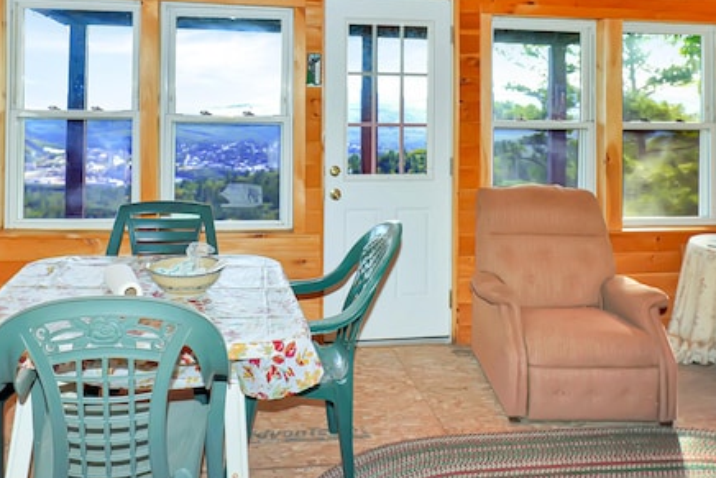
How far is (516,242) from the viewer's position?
3718mm

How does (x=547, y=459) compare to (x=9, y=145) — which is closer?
(x=547, y=459)

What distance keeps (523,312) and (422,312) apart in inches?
41.8

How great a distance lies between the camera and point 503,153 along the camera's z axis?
181 inches

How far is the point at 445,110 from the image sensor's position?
4444 millimetres

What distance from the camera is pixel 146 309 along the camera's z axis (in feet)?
4.87

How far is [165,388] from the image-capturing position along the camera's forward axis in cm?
157

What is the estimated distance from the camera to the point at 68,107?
159 inches

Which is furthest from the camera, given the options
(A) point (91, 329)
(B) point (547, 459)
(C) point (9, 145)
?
(C) point (9, 145)

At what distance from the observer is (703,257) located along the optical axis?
13.0ft

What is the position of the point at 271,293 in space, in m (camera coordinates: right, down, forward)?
(-0.28, 0.18, 2.37)

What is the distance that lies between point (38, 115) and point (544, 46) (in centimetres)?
305

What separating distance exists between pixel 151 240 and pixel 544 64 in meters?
2.71

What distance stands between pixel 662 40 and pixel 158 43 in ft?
10.3

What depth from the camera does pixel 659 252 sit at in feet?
15.4

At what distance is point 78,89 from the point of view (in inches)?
160

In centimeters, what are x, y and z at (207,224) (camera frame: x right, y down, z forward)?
(-71, -7, 340)

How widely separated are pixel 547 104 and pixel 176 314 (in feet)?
12.0

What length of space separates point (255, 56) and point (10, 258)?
1788mm

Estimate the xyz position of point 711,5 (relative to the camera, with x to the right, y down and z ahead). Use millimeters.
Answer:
(2189, -1448, 4711)

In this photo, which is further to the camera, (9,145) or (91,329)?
(9,145)

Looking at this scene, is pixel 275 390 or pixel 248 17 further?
pixel 248 17

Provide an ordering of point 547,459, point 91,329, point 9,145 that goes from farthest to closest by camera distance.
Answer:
point 9,145 → point 547,459 → point 91,329
